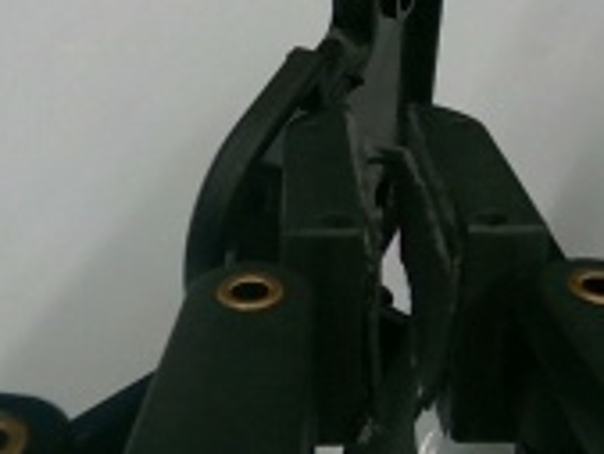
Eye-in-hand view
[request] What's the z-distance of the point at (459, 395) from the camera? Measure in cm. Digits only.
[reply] 8.6
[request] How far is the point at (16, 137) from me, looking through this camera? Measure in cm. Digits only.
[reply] 27.1
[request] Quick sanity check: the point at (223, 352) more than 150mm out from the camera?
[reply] Nope
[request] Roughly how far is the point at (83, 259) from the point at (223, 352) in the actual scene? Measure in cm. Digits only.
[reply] 19.4
